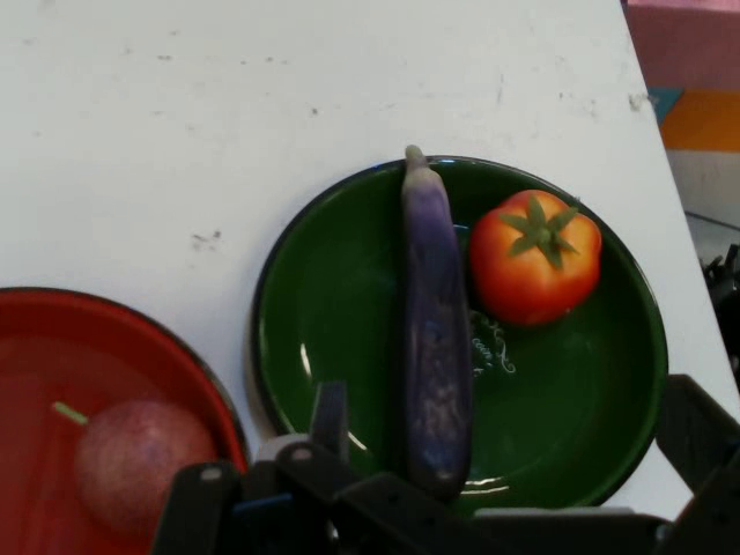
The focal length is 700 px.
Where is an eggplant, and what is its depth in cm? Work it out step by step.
Location: (437, 359)
Edges: (404, 323), (469, 322)
Span in pixels = sqrt((469 - 404)^2 + (323 - 322)^2) = 65 px
Actual span: about 3.4 cm
Depth = focal length * actual span / span in pixels = 700 * 3.4 / 65 = 36.6 cm
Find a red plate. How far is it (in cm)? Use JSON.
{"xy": [78, 349], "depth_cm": 37.3}
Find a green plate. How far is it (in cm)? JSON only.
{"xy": [569, 390], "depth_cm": 39.7}
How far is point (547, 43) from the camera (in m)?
0.535
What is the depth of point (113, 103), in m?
0.477
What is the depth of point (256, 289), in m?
0.381
